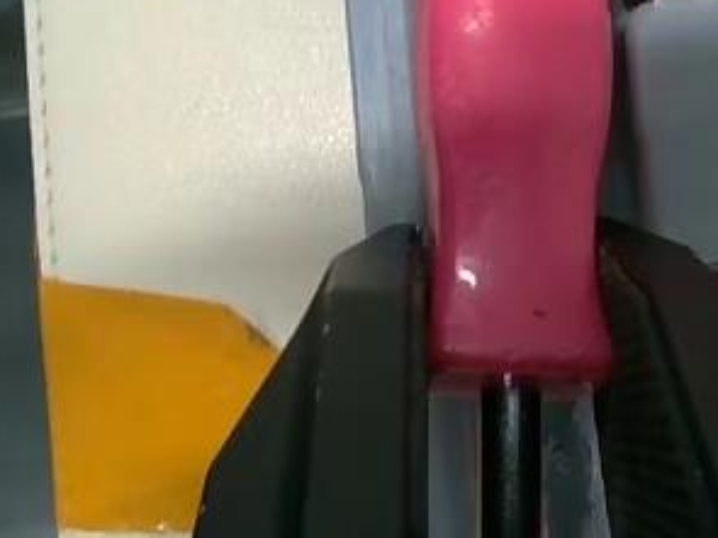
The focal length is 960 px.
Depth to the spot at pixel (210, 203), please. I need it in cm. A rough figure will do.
~13 cm.
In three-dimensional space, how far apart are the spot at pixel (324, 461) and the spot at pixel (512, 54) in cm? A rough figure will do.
~4 cm.
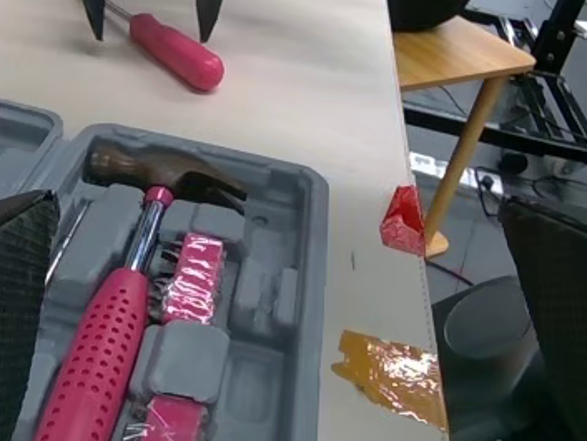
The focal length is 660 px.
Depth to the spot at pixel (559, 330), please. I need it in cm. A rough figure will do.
~9 cm.
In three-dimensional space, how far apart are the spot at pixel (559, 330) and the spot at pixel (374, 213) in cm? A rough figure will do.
~24 cm.
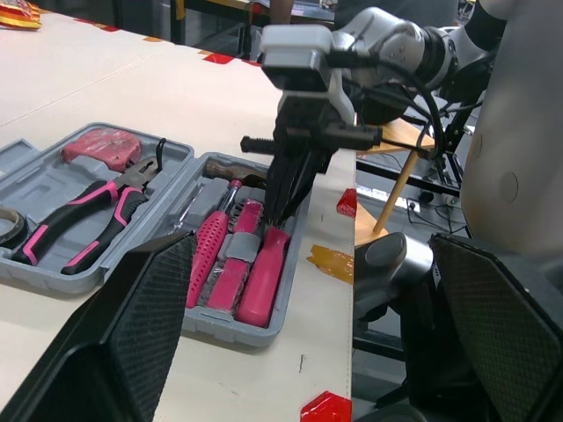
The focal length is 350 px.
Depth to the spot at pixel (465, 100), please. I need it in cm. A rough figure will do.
~40 cm.
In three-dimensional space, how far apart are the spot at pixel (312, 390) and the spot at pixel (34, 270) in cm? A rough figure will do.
~19 cm.
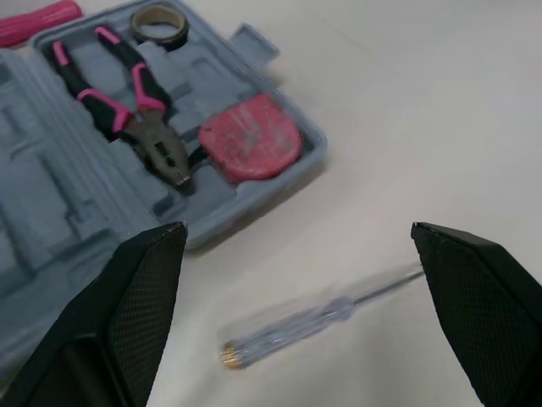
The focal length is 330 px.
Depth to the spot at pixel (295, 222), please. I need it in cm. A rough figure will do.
~20 cm.
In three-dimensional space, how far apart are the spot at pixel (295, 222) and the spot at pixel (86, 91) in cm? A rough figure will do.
~16 cm.
